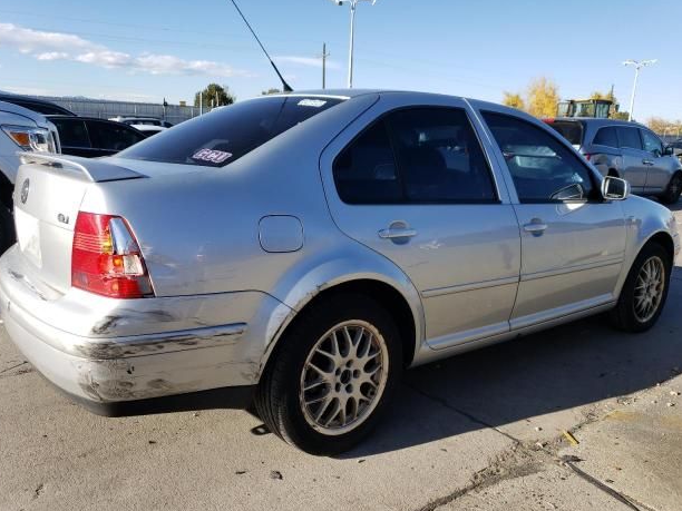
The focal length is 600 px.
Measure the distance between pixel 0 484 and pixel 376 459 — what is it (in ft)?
5.20

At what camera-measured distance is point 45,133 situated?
18.1 feet

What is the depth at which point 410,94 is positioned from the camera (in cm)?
320

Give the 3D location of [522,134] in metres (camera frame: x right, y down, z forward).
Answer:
(1.12, -0.75, 3.71)

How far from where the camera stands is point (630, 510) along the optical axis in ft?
8.13

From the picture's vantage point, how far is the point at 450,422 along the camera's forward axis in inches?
124

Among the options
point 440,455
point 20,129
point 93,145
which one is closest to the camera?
point 440,455

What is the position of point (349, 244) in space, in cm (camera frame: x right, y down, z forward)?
(4, -5, 262)

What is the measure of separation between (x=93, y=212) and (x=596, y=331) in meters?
3.94

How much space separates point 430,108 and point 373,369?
4.65 ft

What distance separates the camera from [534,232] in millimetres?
3441

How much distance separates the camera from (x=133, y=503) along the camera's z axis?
2.37 m

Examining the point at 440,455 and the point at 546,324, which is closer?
the point at 440,455

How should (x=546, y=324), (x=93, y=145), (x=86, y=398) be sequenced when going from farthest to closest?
(x=93, y=145), (x=546, y=324), (x=86, y=398)

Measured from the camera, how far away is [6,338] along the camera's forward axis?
13.3 ft

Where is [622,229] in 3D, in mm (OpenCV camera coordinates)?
(1937, -177, 4128)

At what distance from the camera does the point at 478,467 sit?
2.74 m

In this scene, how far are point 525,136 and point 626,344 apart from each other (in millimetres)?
1851

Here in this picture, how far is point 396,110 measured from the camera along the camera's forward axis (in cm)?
304

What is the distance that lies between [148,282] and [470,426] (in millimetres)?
1853

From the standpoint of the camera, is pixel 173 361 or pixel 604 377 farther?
pixel 604 377

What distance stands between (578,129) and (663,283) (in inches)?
272

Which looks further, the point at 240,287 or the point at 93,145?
the point at 93,145
